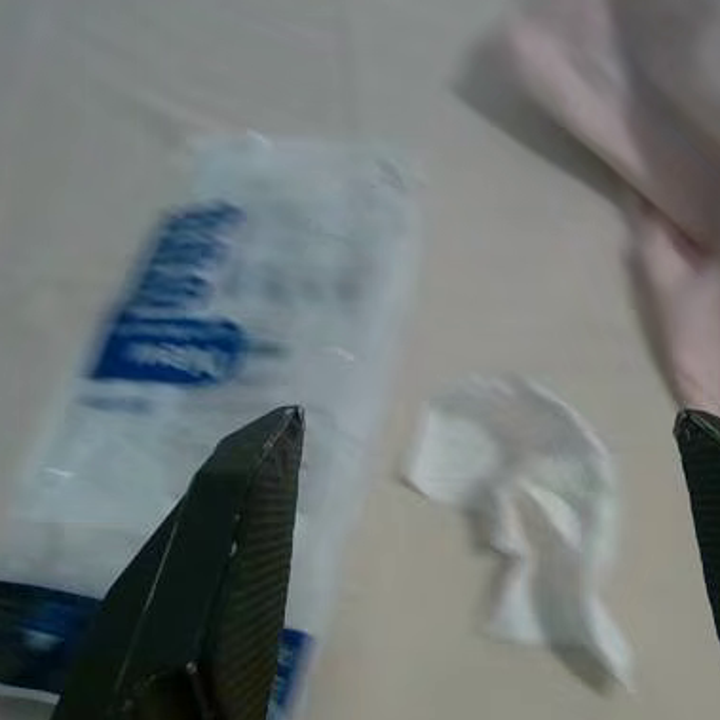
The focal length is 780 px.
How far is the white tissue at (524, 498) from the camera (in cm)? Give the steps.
Real span ≈ 15.3 cm
Edge pixels: (461, 382), (627, 687)
Span in pixels = √((627 − 461)² + (687 − 382)²) = 347 px
Distance = focal length × real span ÷ span in pixels = 780 × 15.3 ÷ 347 = 34.4 cm
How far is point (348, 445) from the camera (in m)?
0.368
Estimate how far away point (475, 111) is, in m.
0.503
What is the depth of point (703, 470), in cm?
10.3
